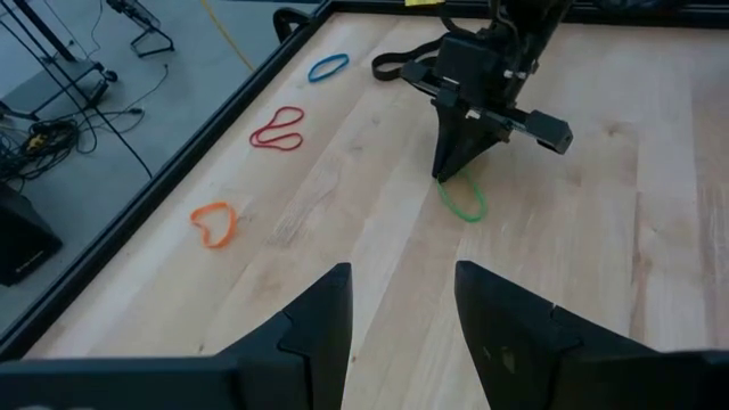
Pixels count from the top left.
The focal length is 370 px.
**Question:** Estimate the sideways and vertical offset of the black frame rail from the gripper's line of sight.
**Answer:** left by 32 cm and down by 15 cm

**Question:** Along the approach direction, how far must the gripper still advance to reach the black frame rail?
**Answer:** roughly 20 cm

